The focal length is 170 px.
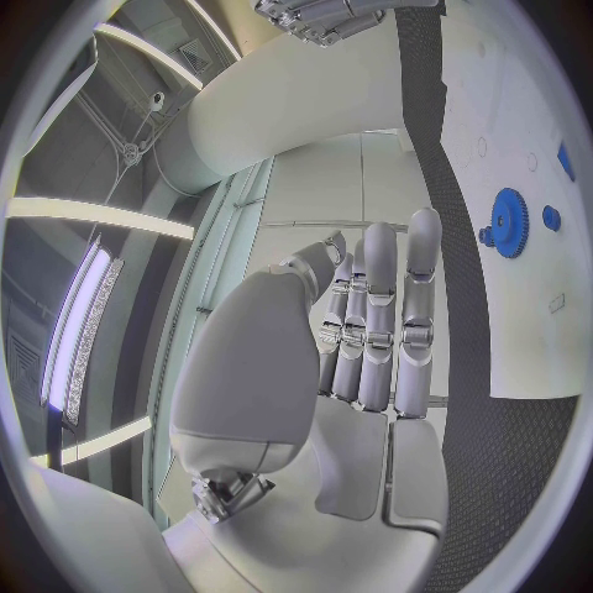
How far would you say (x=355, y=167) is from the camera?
114.2 centimetres

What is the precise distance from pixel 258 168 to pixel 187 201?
3.066 ft

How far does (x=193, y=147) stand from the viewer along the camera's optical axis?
3.761ft

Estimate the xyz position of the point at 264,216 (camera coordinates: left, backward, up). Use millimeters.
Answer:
(292, -1352, 555)

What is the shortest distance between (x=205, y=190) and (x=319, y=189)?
1.381 meters

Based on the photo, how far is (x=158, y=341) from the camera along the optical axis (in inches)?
58.12

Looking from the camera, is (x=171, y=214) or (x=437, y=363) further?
(x=171, y=214)

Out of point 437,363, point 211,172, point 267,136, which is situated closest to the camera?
point 437,363

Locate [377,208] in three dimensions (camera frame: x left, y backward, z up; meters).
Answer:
(-0.532, -1.025, 0.496)

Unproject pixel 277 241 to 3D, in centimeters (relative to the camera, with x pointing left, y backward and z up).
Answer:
(16.8, -125.2, 34.8)

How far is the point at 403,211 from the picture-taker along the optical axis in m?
0.955

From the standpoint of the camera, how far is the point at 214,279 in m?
1.749

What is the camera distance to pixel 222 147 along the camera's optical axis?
1115mm

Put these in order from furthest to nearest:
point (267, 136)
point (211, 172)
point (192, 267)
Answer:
point (192, 267)
point (211, 172)
point (267, 136)

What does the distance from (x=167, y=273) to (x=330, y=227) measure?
190.6 cm

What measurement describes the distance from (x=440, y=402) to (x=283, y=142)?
1612 millimetres

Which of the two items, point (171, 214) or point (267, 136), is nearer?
point (267, 136)

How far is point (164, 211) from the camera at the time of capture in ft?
4.915

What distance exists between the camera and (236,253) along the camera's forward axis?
66.51 inches

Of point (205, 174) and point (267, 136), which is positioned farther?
point (205, 174)

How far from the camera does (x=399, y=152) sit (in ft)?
3.365

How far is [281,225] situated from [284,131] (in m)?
0.561

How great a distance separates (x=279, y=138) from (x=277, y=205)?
448 millimetres
